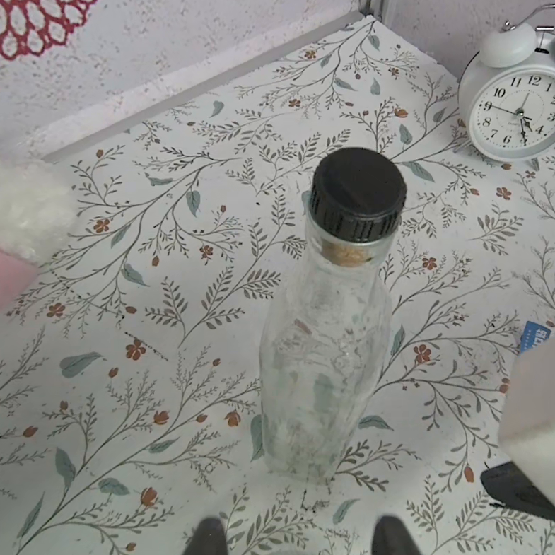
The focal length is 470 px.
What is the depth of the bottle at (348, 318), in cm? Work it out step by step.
Actual size ≈ 4.9 cm
Edges: (277, 295), (389, 332)
Size in the image = √((389 − 277)² + (332 − 295)²) = 118 px
Distance from the camera = focal length × actual size / size in the image = 470 × 4.9 / 118 = 19.5 cm
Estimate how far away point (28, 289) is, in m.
0.411
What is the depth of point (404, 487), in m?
0.346
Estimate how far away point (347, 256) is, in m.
0.153
